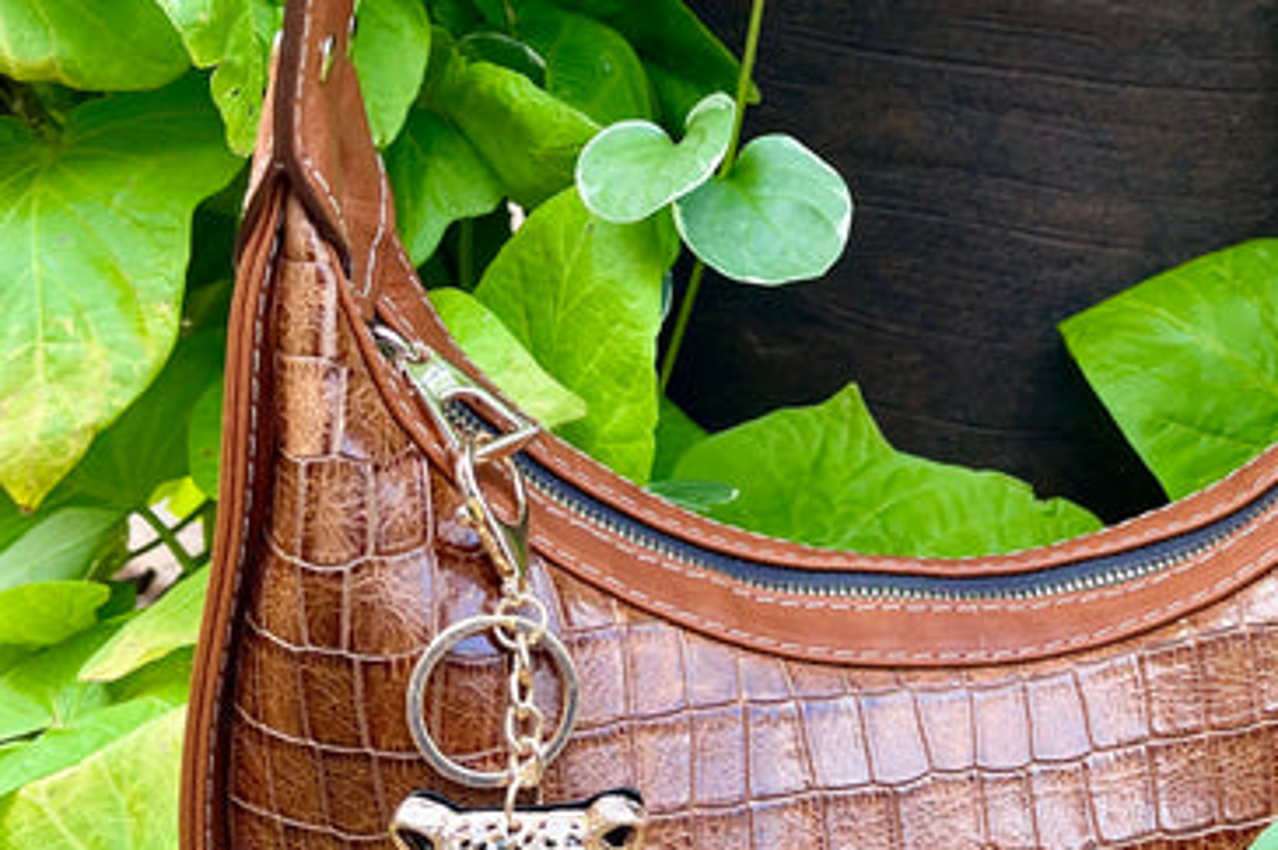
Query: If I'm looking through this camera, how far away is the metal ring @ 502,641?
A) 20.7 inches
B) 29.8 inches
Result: A)
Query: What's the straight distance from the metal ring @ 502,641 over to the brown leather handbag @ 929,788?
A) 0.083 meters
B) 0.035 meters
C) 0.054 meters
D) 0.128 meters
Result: A)
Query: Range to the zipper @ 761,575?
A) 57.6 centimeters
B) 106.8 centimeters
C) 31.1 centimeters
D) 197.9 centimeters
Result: A)
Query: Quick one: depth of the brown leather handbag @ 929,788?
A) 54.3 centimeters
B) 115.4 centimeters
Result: A)
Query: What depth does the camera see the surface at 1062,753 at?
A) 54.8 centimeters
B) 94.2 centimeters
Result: A)
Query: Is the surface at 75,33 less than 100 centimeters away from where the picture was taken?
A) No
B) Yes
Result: B)
